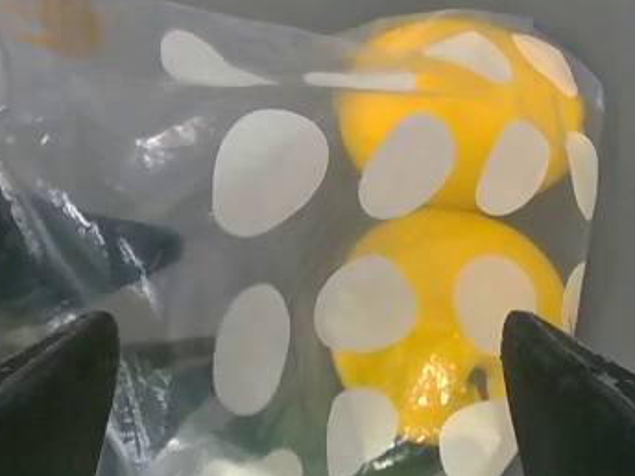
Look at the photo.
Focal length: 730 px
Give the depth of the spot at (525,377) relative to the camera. 13.2 cm
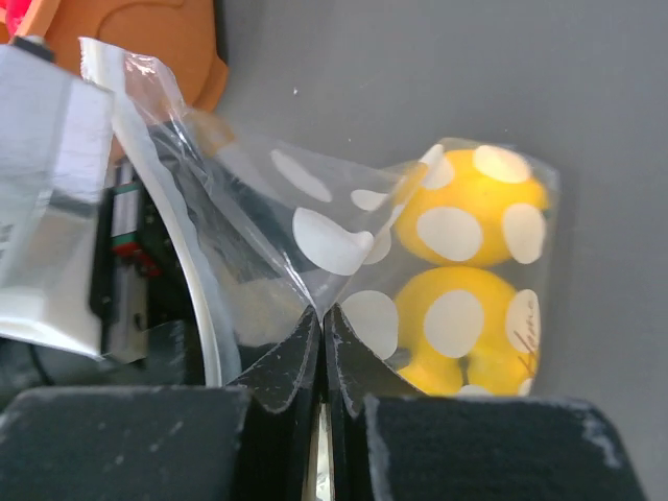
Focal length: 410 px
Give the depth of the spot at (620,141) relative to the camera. 22.9 cm
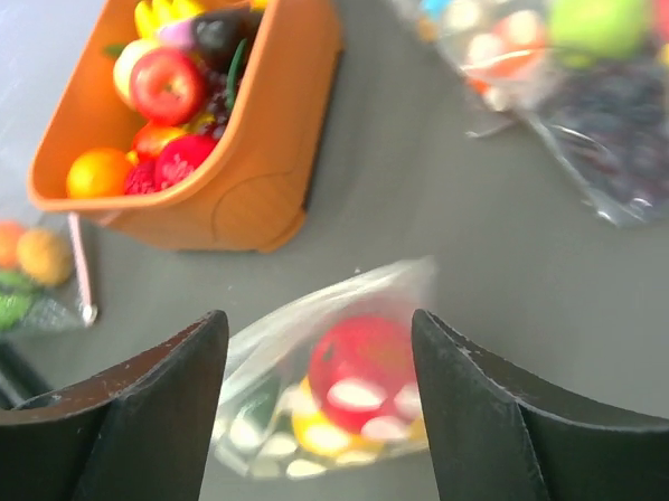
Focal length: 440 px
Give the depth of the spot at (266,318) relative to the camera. 46.7 cm
